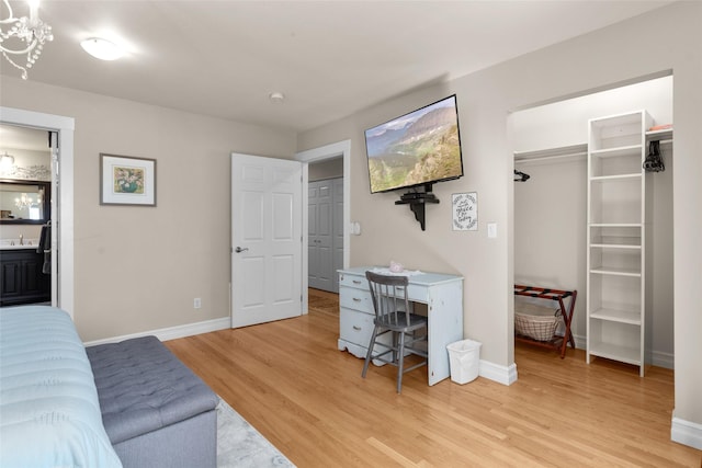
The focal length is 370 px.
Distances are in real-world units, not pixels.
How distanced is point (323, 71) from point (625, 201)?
2.88 metres

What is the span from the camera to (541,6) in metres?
2.15

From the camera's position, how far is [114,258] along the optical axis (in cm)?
374

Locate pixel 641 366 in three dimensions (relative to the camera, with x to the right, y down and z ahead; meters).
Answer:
(2.31, 1.06, 2.97)

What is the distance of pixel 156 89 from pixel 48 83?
90 cm

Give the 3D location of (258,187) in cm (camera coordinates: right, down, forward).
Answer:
(-115, -57, 462)

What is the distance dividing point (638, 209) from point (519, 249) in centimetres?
111

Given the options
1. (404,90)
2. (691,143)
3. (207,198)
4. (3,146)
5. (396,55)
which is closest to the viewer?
(691,143)

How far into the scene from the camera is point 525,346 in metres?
3.75

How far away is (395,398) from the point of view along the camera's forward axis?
2635mm

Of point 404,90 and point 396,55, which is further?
point 404,90

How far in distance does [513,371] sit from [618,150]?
2020 mm

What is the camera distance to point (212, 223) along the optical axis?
439cm

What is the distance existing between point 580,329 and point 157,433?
3.70 m

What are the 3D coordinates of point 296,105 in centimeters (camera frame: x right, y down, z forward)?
(-58, -137, 397)

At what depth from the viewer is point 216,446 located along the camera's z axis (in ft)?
6.09

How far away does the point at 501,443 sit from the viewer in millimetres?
2086

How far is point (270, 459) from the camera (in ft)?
6.37

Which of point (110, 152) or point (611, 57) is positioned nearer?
point (611, 57)

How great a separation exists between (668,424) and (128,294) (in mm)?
4504

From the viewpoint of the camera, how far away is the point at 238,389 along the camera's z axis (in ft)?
9.11

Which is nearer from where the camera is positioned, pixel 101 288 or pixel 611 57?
pixel 611 57

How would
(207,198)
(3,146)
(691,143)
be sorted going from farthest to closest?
(3,146) > (207,198) > (691,143)
